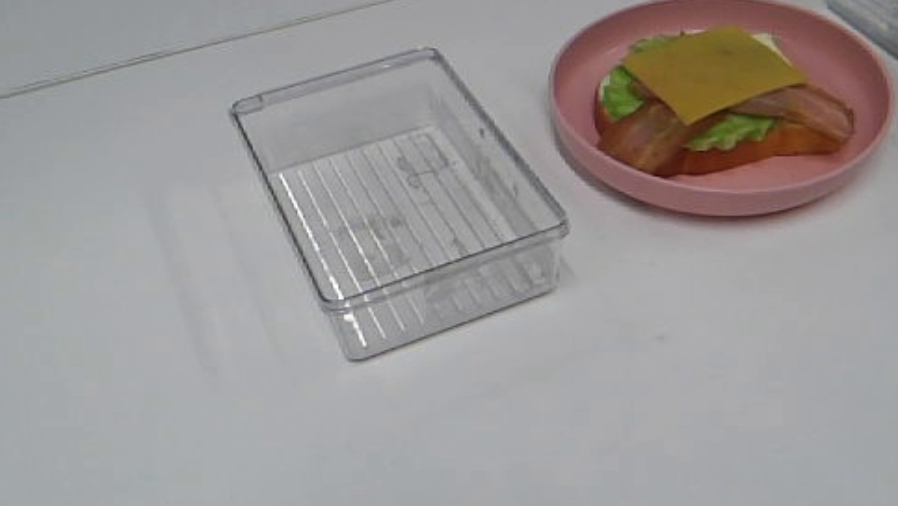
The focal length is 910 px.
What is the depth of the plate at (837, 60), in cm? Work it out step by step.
Actual span ≈ 20.2 cm
Edge pixels: (553, 106), (891, 106)
Span in pixels = 891 − 553 = 338 px
Depth = focal length × actual span / span in pixels = 910 × 20.2 / 338 = 54.4 cm
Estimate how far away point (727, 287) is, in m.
0.494
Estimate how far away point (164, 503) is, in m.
0.417
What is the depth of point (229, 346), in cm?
48.0
